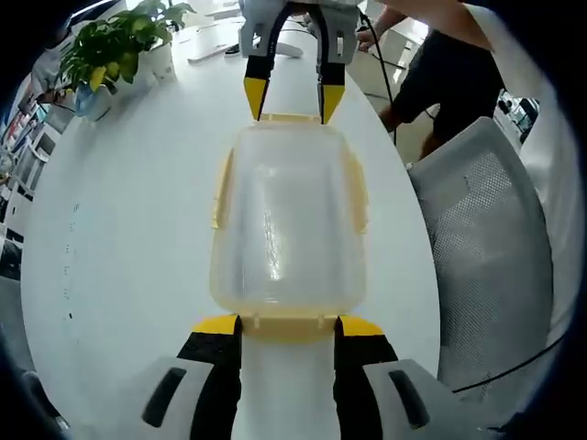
Question: Do you think the surface at [143, 289] or the surface at [417, 203] is closer to the camera?
a) the surface at [143, 289]
b) the surface at [417, 203]
Answer: a

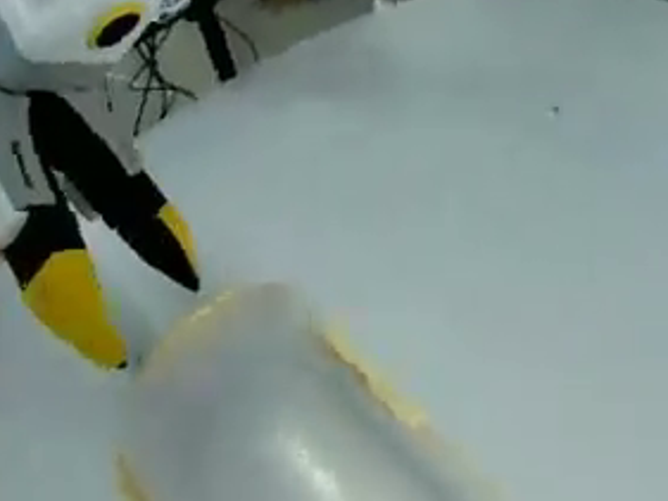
Question: Do you think the surface at [343, 267] or the surface at [524, 103] is closer to the camera?
a) the surface at [343, 267]
b) the surface at [524, 103]
Answer: a

